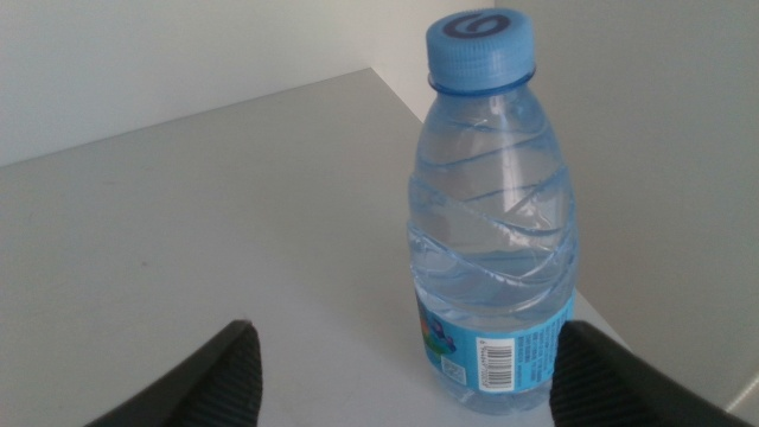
(1) sideways offset the bottle seen at (497, 214) vs gripper
Solution: Around 3.2 centimeters to the right.
(2) If the gripper moves 3.9 centimeters in the direction it points, is it still short of the bottle seen at (497, 214), or not?
Solution: Yes
(3) What's the image-vertical offset of the bottle seen at (497, 214) from the gripper's line in the wrist camera?
Solution: 1.0 centimeters up relative to the gripper axis.
